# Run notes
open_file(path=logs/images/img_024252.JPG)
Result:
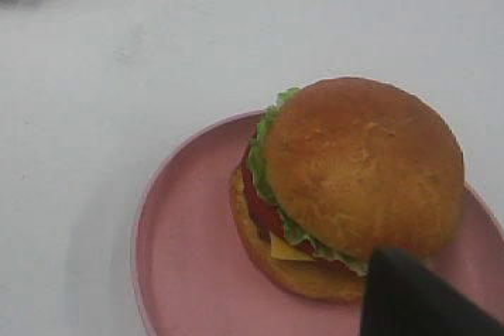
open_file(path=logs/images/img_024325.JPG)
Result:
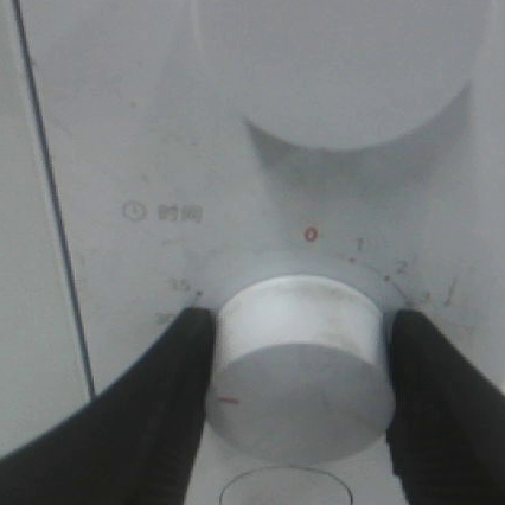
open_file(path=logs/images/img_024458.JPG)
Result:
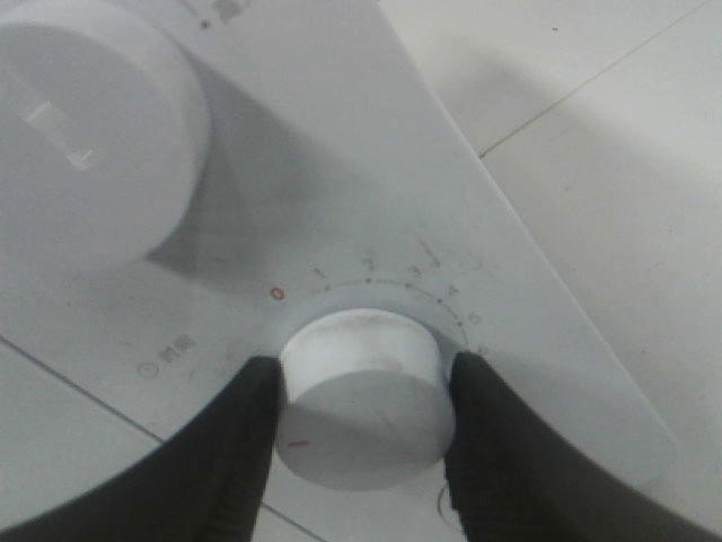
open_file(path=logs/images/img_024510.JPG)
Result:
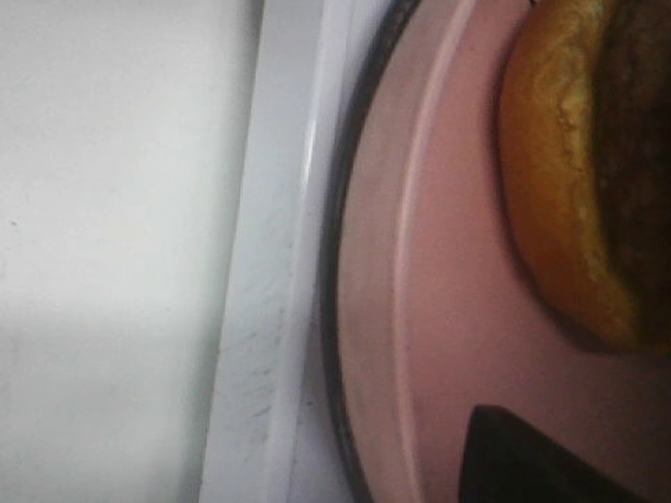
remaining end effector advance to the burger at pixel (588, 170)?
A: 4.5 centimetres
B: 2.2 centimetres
A
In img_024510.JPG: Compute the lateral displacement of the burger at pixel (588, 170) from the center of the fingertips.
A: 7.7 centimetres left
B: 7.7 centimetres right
B
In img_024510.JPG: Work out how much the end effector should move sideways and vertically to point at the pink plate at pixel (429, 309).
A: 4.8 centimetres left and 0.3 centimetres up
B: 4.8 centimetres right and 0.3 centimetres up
B
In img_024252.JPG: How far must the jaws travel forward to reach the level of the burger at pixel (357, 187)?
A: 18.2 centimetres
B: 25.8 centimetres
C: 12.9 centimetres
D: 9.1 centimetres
A
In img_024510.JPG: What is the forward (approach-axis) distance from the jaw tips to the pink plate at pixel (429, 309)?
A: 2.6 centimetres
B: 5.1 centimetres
B
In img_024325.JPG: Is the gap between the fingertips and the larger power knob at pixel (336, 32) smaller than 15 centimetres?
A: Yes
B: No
A
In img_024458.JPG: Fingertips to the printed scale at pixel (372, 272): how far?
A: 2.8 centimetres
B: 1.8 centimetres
A
